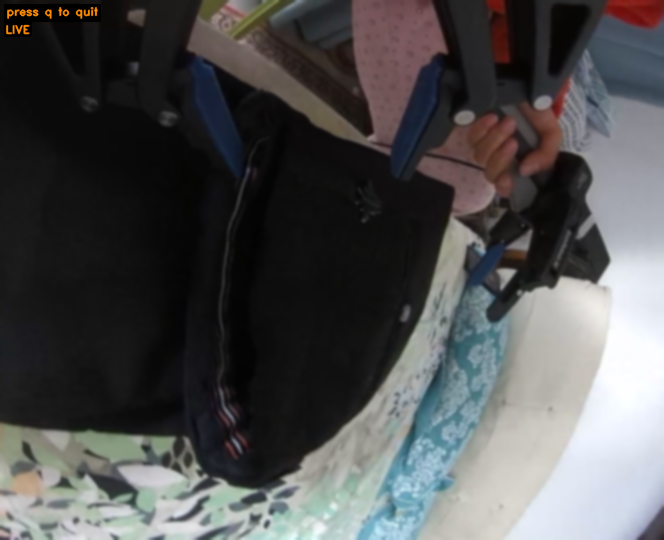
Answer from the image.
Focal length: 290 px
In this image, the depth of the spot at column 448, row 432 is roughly 62.6 centimetres.
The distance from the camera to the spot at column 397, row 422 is 43.7 centimetres.
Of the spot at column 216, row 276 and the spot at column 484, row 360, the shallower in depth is the spot at column 216, row 276.
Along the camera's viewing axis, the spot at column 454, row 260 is 48.7 centimetres out.
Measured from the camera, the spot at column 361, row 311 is 15.5 centimetres away.
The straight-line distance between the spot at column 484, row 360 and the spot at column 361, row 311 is 65.1 centimetres.
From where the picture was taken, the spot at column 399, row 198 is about 16.6 centimetres away.
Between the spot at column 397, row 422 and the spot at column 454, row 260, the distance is 30.2 centimetres.
